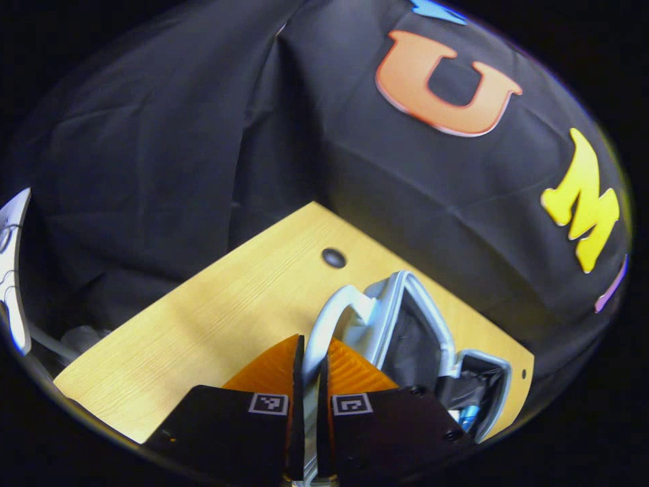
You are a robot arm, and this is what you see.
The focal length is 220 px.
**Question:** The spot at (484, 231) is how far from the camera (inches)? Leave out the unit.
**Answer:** 13.8

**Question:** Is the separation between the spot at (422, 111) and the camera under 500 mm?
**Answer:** yes

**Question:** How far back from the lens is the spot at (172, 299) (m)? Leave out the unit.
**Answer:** 0.221

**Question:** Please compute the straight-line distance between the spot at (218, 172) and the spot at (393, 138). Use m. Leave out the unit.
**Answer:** 0.360

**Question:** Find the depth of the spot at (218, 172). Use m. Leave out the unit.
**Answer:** 0.393

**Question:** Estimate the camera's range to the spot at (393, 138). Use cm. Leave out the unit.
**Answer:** 34.3

